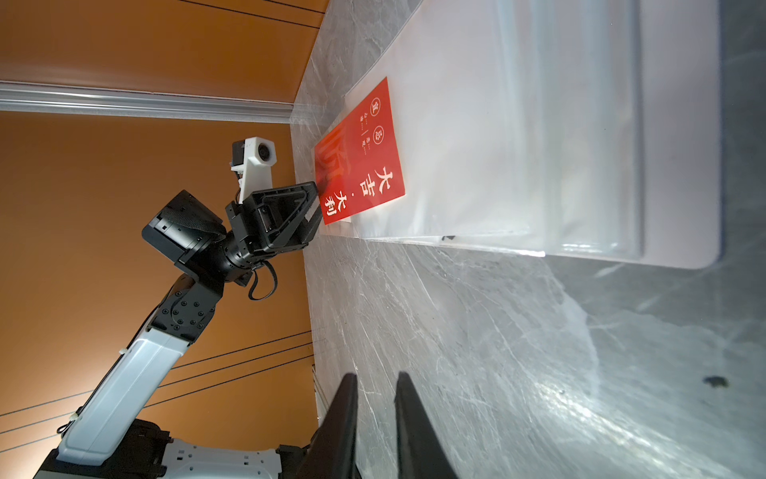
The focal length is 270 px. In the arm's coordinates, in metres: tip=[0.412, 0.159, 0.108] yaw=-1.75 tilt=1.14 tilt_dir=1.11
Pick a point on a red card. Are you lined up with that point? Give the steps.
Red card: at (357, 163)
Going straight down, the gripper lands at: (550, 324)
Gap right in the picture ≈ -0.184 m
Gap up in the picture ≈ 0.077 m
Picture right, in the arm's axes = (cos(yaw), sin(yaw)) = (cos(-1.75), sin(-1.75)) = (-0.178, -0.984)
Picture up, in the arm's axes = (-sin(yaw), cos(yaw)) = (0.984, -0.178)
Move = gap right × picture right + gap up × picture up = -0.184 × (-0.178, -0.984) + 0.077 × (0.984, -0.178) = (0.109, 0.167) m
New position = tip + move = (0.412, 0.159) + (0.109, 0.167) = (0.521, 0.326) m
Distance to move = √(0.109² + 0.167²) = 0.199 m
Lined up (within 0.02 m)? 0.199 ≥ 0.02, so no
